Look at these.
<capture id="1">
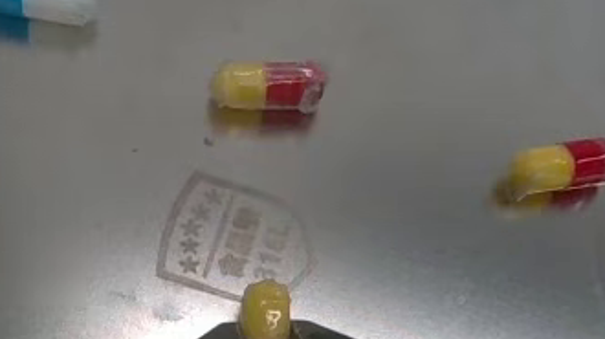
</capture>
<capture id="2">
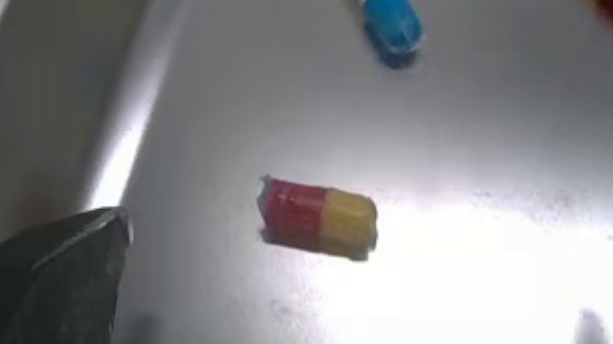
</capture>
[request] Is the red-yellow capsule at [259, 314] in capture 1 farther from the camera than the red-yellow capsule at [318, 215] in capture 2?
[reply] No
